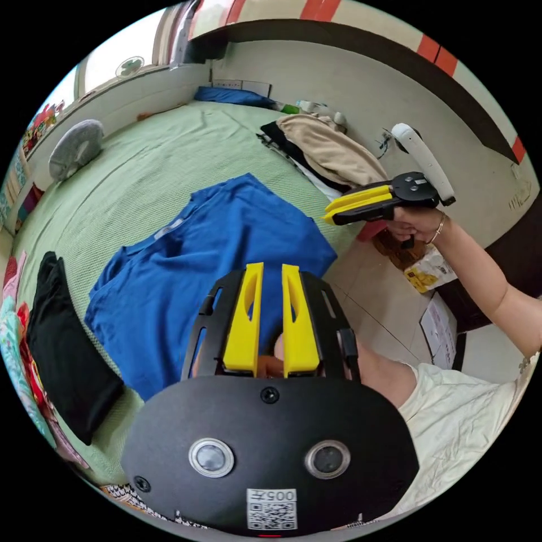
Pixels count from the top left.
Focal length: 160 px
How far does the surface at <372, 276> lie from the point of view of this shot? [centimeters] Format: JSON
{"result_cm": 110}
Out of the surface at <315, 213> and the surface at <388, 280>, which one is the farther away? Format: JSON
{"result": "surface at <388, 280>"}
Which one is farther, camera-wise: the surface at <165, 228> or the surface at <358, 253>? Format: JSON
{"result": "surface at <358, 253>"}
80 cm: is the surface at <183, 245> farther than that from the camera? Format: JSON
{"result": false}
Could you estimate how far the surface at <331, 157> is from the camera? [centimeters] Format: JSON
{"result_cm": 36}
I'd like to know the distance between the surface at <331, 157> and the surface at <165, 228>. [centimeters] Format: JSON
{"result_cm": 48}
